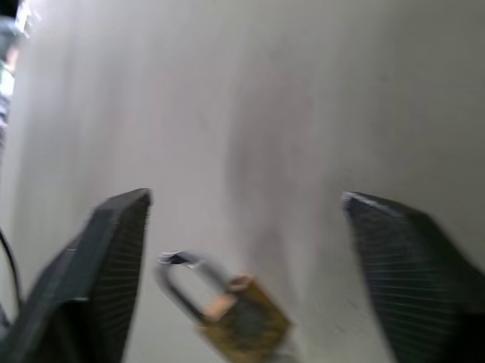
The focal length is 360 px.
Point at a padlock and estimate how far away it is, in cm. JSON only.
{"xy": [241, 323], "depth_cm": 10.7}
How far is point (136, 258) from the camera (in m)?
0.09
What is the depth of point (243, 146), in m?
0.13
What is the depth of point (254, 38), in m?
0.13
